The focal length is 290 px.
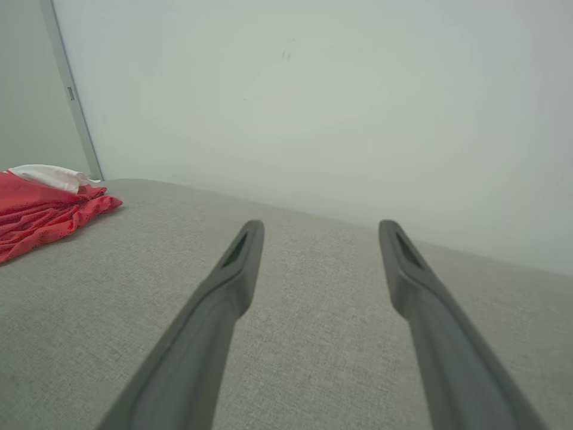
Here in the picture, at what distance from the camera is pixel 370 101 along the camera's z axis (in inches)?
20.85

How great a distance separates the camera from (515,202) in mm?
472

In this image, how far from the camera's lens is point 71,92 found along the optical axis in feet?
2.961

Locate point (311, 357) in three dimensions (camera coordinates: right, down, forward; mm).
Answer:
(22, 125, 255)

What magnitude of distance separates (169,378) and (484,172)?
0.571 meters

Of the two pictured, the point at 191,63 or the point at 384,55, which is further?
the point at 191,63

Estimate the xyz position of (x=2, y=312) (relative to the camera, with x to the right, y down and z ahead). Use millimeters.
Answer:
(-294, 101, 319)

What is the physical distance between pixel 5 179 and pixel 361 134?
0.559m

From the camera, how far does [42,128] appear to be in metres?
0.863

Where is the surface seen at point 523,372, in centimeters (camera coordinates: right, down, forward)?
(20.4, 13.8, 22.7)

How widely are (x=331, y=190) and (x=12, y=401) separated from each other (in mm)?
550

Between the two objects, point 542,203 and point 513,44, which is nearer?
point 513,44

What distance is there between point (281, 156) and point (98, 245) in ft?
1.276

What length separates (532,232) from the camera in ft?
1.562

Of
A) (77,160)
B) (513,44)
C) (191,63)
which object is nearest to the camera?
(513,44)

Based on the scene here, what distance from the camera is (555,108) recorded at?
0.397m

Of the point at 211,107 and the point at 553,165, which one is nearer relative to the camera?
the point at 553,165

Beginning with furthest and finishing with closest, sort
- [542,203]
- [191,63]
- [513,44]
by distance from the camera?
[191,63] > [542,203] > [513,44]

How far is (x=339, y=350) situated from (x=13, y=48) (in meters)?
1.036

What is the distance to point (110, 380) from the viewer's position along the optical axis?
0.250m

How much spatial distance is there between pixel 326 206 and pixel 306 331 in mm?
412

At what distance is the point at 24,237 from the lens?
40.7 cm

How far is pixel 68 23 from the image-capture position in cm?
83.3
